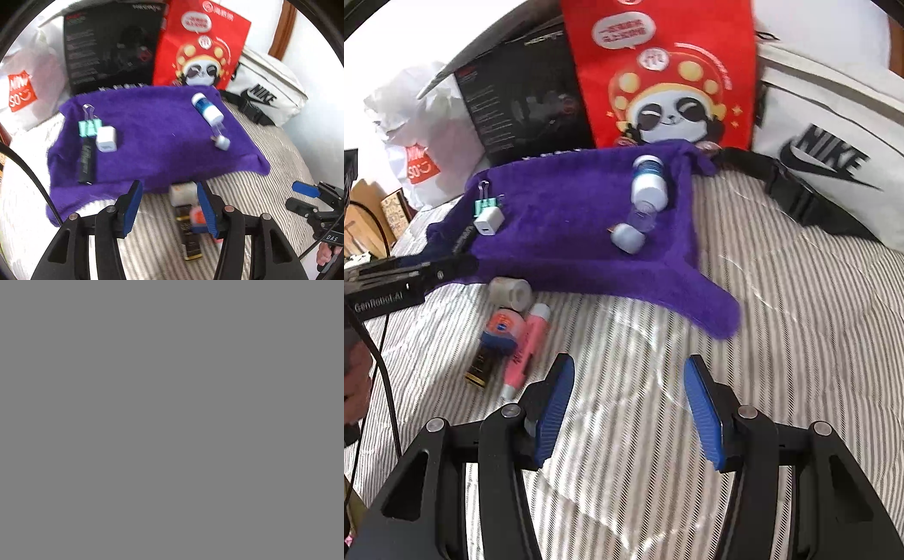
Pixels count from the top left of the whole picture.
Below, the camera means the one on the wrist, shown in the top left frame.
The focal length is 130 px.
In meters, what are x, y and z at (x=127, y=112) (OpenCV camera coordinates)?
(-0.086, -0.075, 0.250)

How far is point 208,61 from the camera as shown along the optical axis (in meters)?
0.266

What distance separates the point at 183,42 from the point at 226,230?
0.321 meters

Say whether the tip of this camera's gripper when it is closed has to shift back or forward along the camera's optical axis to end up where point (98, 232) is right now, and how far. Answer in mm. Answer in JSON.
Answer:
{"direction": "back", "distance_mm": 78}

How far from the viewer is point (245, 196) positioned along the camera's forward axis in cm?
19.0

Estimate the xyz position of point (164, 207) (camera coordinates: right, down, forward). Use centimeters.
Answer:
(-0.7, 7.8, 16.4)

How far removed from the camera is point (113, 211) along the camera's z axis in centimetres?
7.1

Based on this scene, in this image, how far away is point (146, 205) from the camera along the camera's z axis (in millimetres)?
162

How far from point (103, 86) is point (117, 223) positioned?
30.2 centimetres

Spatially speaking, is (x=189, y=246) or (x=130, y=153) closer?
(x=189, y=246)

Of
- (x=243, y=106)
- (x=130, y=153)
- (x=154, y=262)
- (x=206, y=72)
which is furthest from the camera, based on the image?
(x=243, y=106)

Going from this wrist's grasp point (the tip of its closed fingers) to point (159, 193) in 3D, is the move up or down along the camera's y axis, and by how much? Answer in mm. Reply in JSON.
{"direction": "down", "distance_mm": 26}

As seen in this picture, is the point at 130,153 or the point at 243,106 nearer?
the point at 130,153

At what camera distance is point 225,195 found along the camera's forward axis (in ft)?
0.613

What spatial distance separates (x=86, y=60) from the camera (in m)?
0.189

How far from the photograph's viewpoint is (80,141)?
0.191 metres

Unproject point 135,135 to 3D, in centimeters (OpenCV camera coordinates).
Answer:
(-5.9, -2.4, 22.0)

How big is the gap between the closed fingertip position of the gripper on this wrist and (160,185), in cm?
2.6

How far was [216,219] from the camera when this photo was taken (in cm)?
6.9

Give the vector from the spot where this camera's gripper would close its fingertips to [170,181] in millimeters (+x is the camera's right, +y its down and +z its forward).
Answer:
(1, 3, 23)

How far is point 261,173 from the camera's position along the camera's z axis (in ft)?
0.708

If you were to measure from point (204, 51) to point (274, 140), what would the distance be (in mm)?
317

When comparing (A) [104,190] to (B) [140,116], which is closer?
(A) [104,190]

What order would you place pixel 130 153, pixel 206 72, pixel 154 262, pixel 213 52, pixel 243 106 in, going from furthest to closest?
pixel 243 106
pixel 206 72
pixel 213 52
pixel 130 153
pixel 154 262

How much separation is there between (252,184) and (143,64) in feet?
1.114

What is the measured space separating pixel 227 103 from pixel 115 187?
1.222 ft

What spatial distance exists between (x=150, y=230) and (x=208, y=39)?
0.386 m
